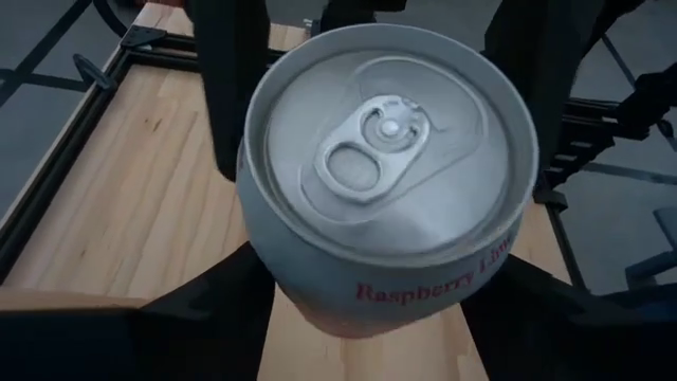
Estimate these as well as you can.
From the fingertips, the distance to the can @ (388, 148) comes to 6 cm.
